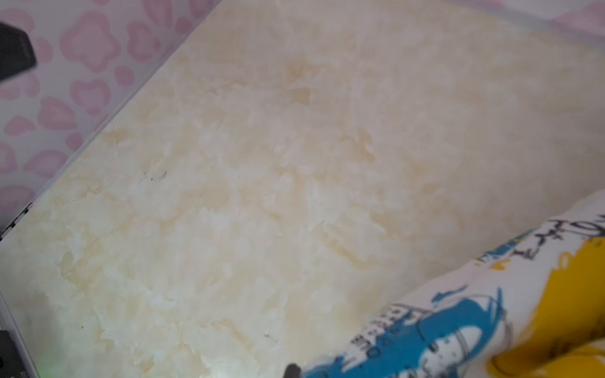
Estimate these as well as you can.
> What depth does the camera see the surface at (126,130) at? Give it in mm. No need to be exact.
Estimated at 484 mm.
> Would you say the surface at (508,98) or the surface at (61,288) is farther from the camera?
The surface at (61,288) is more distant.
> Please report the distance between the lens and the surface at (476,23). Give it in mm. No need to be exact.
About 394 mm from the camera.
